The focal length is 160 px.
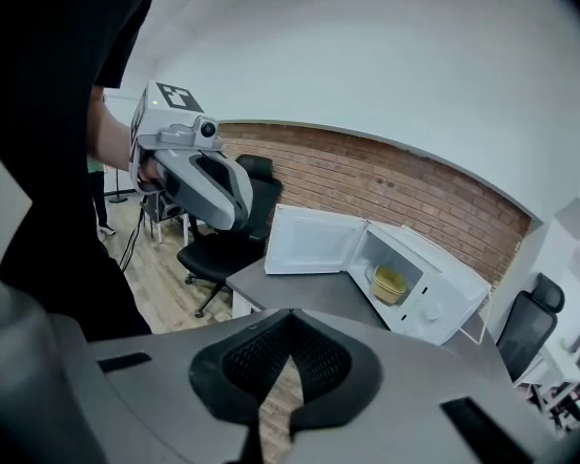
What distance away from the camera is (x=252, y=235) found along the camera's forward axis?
879 millimetres

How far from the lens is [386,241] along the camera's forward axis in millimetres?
487

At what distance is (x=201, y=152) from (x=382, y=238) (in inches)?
22.00

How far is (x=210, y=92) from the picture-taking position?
47.96 inches

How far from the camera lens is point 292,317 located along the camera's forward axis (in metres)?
0.100

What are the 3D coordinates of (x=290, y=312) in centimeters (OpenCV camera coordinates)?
(0.0, 5.5, 10.2)

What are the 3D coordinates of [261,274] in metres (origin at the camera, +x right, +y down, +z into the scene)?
(-0.103, 0.151, 0.552)

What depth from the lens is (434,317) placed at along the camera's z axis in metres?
0.248

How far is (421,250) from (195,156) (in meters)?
0.582

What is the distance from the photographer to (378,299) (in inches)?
18.92

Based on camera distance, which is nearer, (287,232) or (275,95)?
(287,232)

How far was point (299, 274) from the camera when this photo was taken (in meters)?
0.600

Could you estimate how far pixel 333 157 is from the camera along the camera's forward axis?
3.241 ft

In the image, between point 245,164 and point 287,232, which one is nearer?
point 287,232

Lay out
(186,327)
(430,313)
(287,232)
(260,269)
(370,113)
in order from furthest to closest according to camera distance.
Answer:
(186,327) > (370,113) > (260,269) > (287,232) > (430,313)

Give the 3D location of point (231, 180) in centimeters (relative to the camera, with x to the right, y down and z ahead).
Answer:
(-5.9, -5.2, 15.1)

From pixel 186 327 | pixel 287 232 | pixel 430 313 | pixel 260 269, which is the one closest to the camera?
pixel 430 313

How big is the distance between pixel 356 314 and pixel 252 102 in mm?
1504

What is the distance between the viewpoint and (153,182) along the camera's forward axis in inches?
5.65

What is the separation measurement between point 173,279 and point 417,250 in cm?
172.5

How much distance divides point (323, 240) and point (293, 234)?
12.3 centimetres

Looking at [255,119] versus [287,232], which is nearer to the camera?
[287,232]

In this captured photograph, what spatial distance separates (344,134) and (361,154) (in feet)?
0.593
